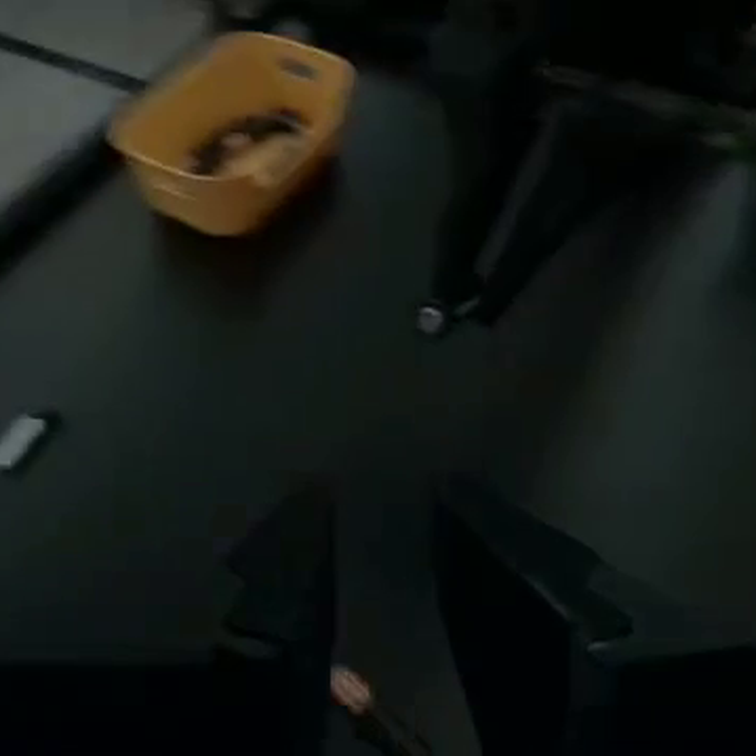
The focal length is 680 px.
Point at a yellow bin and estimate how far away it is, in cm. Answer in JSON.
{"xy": [260, 72], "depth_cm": 50.6}
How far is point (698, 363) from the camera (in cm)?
38.3
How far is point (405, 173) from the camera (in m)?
0.49
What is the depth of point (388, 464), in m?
0.36
